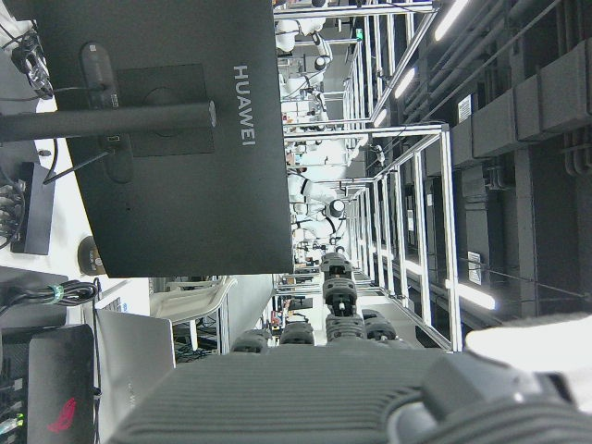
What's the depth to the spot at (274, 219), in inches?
I'd estimate 26.2 in.
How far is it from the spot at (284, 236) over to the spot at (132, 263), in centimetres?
I get 26.3 cm.
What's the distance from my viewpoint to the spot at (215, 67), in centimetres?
58.1 cm or so.
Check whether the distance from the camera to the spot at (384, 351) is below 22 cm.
yes
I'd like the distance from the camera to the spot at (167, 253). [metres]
The depth is 0.703 m.
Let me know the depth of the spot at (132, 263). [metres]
It's about 0.719 m away.
